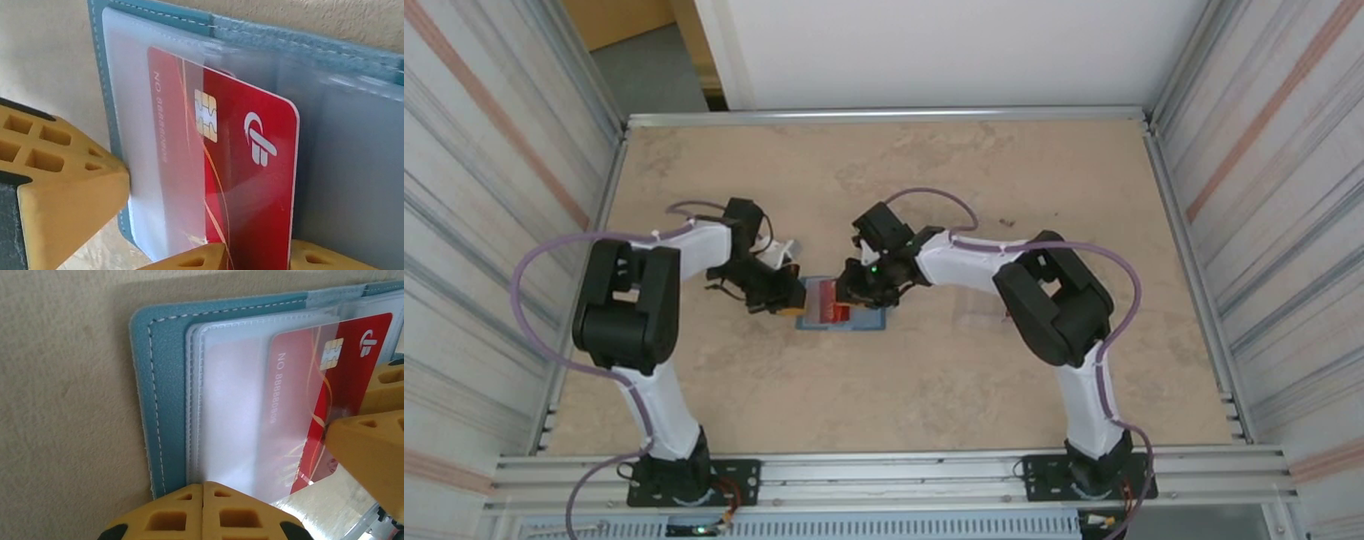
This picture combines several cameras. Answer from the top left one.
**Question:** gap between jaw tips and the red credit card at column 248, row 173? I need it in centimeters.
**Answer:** 2.6 centimeters

